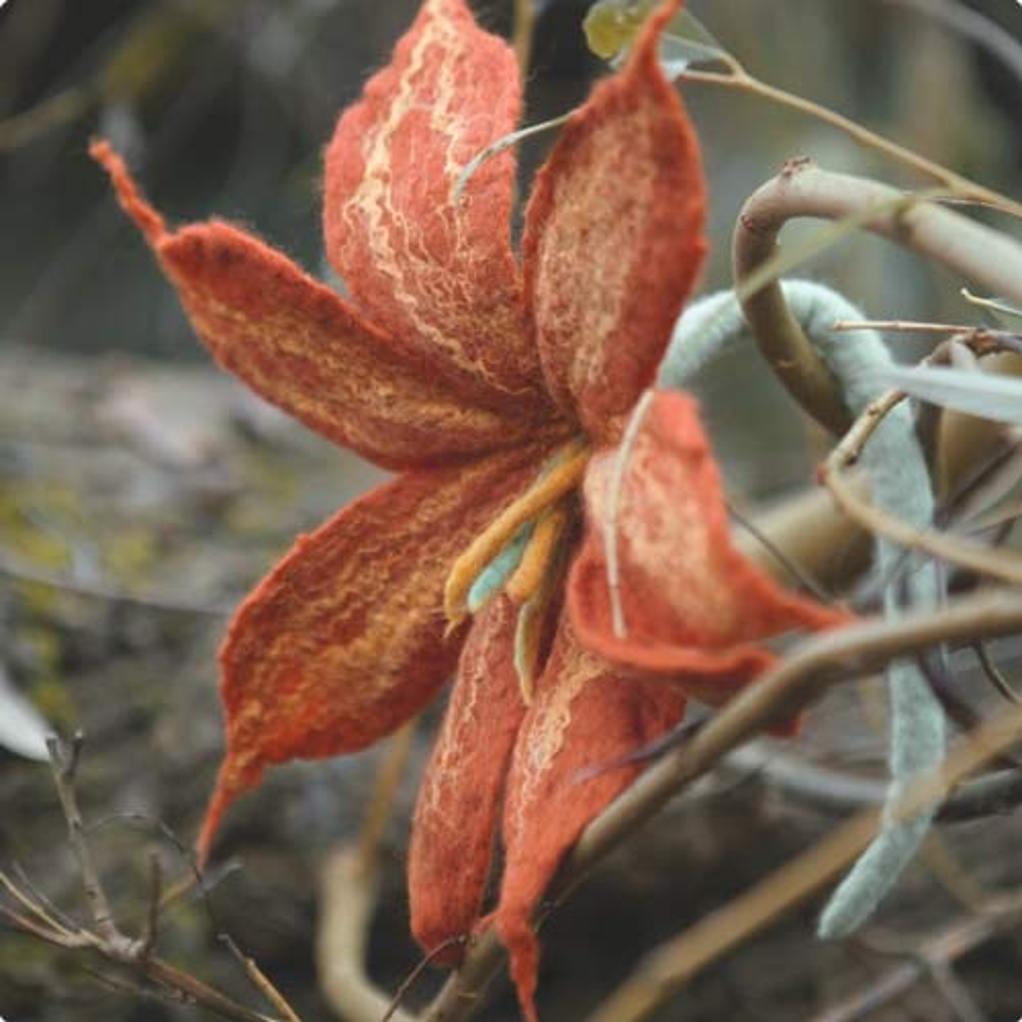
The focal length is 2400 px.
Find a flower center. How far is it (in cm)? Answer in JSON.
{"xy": [522, 556], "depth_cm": 59.6}
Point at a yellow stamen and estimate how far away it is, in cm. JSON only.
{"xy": [512, 524], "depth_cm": 58.7}
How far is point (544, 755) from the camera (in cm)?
56.2
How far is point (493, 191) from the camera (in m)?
0.586
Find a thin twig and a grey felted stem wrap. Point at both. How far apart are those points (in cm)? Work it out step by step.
Thin twig: pixel (78, 841), depth: about 62.4 cm
Grey felted stem wrap: pixel (898, 501), depth: about 58.6 cm
Offset across the image: about 22.5 cm
Depth offset = 62.4 - 58.6 = 3.8 cm
Distance = sqrt(offset across the image^2 + depth offset^2) = sqrt(22.5^2 + 3.8^2) = 22.8 cm
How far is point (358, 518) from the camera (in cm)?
62.9
